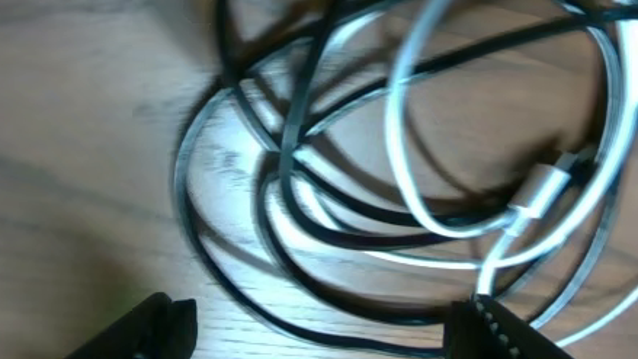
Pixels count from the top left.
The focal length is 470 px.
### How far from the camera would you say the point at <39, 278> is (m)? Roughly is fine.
The depth is 0.17 m.

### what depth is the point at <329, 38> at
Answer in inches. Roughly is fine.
I'd estimate 5 in.

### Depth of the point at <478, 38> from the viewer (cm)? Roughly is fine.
Maybe 13 cm.

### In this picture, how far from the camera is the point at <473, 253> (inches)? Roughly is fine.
About 7 in from the camera.

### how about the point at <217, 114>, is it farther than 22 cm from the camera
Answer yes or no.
no

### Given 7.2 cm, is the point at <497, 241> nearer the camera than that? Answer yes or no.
no

